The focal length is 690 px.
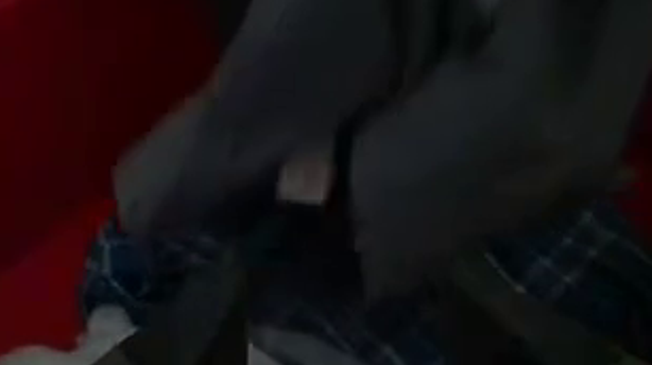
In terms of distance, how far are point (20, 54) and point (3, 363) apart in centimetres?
19.1

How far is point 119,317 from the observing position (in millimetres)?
420

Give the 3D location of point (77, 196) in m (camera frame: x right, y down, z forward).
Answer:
(-0.188, 0.010, 0.510)

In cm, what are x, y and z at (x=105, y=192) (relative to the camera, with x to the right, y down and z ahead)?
(-17.3, 0.7, 52.9)

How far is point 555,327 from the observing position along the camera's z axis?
0.276 feet

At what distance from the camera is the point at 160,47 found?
1.679 feet

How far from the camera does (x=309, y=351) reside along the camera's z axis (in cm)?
40.8

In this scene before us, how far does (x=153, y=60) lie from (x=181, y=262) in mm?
168

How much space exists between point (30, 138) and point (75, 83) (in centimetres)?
4.8

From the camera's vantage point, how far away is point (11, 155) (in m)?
0.452

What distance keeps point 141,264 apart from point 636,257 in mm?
310

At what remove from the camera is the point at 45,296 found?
0.474 m

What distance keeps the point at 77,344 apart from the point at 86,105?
0.167 metres

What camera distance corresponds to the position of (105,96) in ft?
1.612

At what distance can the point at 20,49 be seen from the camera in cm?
42.4

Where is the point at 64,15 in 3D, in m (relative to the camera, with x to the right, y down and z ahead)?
(-0.171, -0.109, 0.438)

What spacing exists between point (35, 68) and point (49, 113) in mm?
35

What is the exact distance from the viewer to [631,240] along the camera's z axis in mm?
445
